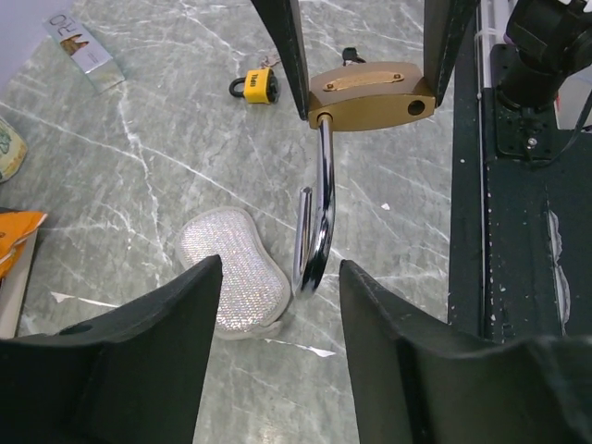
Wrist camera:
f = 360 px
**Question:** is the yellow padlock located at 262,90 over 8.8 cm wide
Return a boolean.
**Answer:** False

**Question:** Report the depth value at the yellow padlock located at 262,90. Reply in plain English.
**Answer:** Relative to the camera, the yellow padlock located at 262,90 sits at a depth of 49.2 cm.

